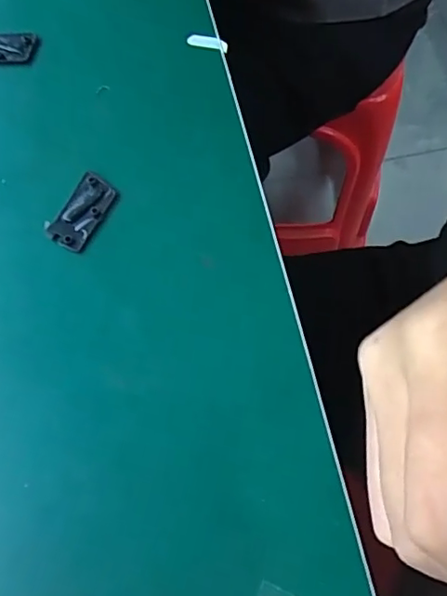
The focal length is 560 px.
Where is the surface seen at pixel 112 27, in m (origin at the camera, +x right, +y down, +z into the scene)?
(-0.054, -0.133, 0.268)

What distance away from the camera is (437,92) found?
112.5 centimetres

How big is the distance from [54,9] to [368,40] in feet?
1.112

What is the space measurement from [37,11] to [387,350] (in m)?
0.233

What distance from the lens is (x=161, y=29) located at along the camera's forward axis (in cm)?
26.6

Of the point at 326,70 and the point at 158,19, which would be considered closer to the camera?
the point at 158,19

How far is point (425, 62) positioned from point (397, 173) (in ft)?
0.821

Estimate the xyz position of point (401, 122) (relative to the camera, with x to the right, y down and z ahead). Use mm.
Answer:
(353, -348, 1108)

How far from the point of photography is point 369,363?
15.9cm

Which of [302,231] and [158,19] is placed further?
[302,231]

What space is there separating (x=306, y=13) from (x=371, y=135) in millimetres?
287

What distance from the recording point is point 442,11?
121.2 centimetres

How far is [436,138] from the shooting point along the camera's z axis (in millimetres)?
1119

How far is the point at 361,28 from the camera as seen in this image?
497 millimetres

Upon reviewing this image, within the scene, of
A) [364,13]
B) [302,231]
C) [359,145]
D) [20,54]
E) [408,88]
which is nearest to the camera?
[20,54]

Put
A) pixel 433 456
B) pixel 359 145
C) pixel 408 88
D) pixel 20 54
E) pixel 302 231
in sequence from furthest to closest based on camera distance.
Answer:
pixel 408 88 → pixel 302 231 → pixel 359 145 → pixel 20 54 → pixel 433 456

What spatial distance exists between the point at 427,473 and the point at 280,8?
0.454m

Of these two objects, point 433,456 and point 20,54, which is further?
point 20,54

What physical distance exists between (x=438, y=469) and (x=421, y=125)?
1.116m

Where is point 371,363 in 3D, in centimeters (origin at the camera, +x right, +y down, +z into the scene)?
(4.1, 1.8, 15.9)

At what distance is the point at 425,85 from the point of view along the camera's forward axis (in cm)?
112.0

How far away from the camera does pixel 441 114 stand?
1.126m

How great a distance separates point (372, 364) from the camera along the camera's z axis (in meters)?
0.158
